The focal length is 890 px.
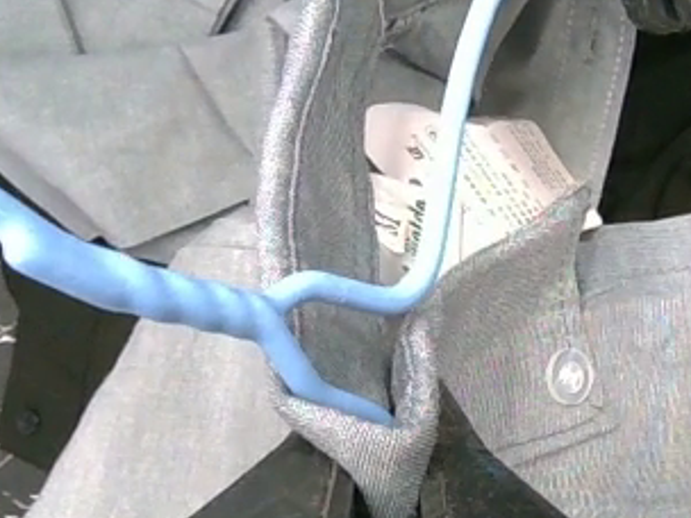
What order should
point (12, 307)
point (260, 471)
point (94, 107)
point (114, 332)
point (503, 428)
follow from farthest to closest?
point (12, 307)
point (114, 332)
point (94, 107)
point (503, 428)
point (260, 471)

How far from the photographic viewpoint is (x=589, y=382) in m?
0.183

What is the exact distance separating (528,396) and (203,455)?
139 millimetres

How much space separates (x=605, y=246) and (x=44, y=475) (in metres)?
0.331

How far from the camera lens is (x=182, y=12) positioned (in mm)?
403

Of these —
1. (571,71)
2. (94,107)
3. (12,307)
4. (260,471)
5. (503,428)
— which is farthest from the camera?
(12,307)

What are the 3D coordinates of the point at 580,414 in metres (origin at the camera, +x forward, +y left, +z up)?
(0.182, -0.049, -0.032)

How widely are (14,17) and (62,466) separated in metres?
0.199

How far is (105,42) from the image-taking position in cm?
40.4

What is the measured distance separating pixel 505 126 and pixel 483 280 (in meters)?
0.116

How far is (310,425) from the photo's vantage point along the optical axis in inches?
4.00

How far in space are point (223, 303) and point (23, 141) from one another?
31.0 centimetres

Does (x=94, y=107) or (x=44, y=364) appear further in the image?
(x=44, y=364)

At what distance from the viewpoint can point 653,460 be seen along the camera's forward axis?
0.185 meters

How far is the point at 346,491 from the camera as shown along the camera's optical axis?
0.099m

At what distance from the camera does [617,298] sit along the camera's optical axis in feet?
0.644

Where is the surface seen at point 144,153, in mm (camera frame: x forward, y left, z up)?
(379, 83, 44)

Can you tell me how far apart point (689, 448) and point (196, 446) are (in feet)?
0.518

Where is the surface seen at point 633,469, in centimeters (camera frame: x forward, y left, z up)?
(18.3, -6.1, -4.4)

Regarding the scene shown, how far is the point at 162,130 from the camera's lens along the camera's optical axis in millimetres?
381

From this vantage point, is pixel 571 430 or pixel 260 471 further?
pixel 571 430

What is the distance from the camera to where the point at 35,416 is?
0.430 metres

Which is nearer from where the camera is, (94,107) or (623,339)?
(623,339)
